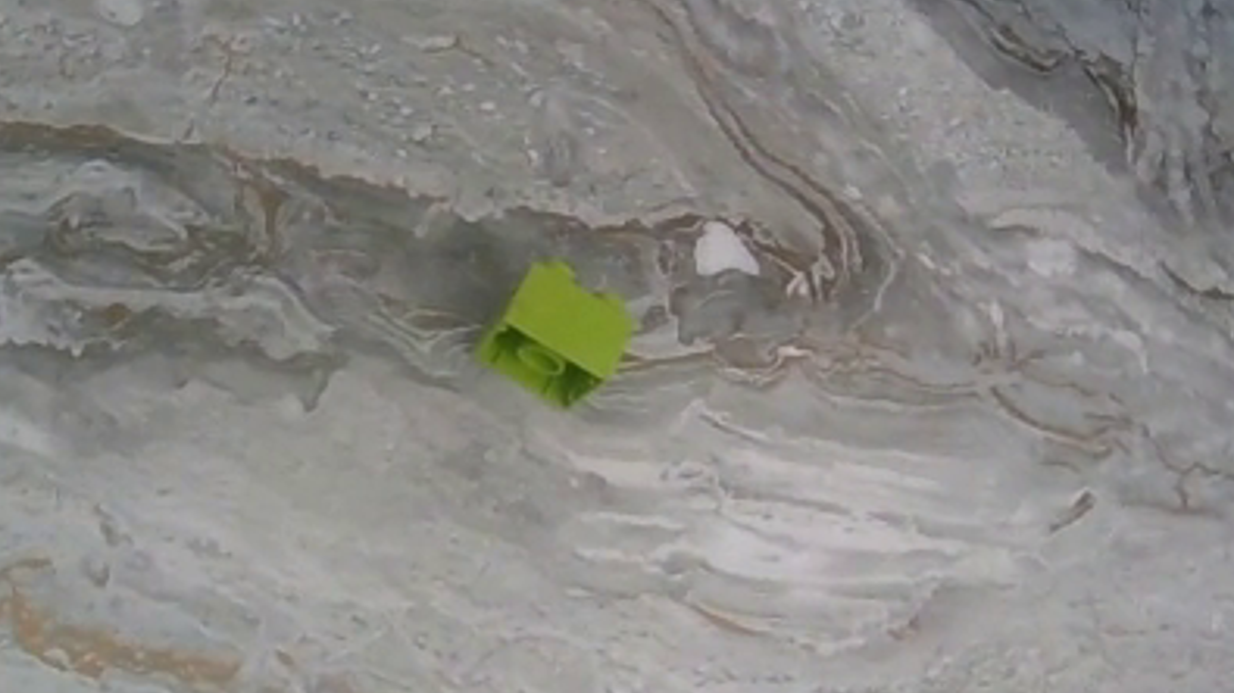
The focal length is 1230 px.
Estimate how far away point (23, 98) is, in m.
0.302
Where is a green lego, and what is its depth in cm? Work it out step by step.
Position in the image: (563, 335)
Edges: (509, 304), (612, 370)
Apparent size = sqrt((612 - 509)^2 + (370 - 304)^2) = 122 px
Real size ≈ 3.1 cm
Distance = focal length * real size / apparent size = 1230 * 3.1 / 122 = 31.3 cm
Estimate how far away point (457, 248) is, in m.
0.341
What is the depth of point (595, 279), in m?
0.357
